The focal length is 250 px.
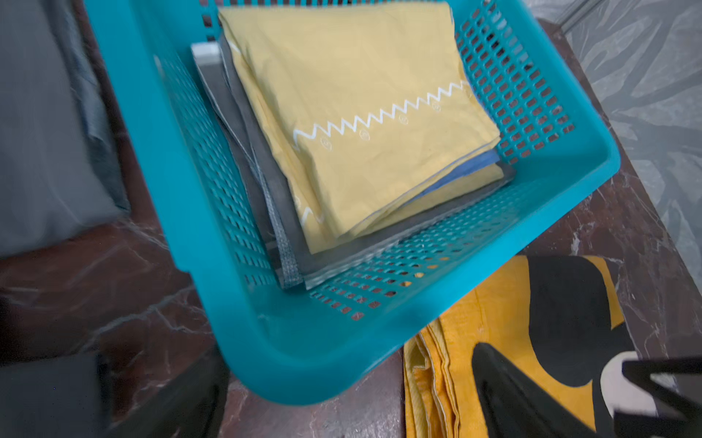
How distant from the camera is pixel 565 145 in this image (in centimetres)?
23.9

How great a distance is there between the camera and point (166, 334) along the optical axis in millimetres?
160

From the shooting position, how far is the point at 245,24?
181mm

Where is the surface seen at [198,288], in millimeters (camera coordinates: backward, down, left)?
(-86, 23, 53)

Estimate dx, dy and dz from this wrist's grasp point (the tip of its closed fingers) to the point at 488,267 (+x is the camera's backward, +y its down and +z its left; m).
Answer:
(-0.038, -0.025, -0.075)

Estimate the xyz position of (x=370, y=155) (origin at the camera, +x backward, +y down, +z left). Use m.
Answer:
(-0.202, -0.048, -0.017)

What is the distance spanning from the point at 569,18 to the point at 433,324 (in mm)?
784

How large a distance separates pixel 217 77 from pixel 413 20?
0.631ft

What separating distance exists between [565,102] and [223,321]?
31.7 centimetres

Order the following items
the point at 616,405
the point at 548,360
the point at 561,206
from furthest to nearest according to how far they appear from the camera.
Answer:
the point at 616,405
the point at 548,360
the point at 561,206

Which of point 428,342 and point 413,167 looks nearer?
point 428,342

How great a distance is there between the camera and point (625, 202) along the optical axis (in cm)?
41.9

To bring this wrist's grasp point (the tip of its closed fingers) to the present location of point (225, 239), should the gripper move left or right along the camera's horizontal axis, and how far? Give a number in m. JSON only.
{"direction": "left", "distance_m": 0.049}

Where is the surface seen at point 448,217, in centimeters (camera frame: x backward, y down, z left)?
(-23.2, 0.0, -9.4)

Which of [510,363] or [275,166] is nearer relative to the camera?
[510,363]

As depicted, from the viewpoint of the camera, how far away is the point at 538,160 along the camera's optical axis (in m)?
0.259

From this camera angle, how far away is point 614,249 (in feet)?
1.199

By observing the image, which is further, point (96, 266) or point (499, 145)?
point (499, 145)

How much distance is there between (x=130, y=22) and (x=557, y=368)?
15.66 inches

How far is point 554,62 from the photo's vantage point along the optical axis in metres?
0.231

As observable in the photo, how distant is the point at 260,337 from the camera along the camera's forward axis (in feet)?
0.292

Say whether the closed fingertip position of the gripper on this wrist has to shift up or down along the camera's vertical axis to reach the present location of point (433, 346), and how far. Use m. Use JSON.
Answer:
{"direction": "down", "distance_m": 0.043}

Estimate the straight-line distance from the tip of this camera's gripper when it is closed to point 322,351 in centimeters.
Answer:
1.1

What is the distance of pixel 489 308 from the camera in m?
0.223

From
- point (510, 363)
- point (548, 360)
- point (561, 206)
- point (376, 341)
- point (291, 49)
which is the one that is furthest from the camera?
point (548, 360)

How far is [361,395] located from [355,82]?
0.786 ft

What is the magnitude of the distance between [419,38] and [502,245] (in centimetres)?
21.0
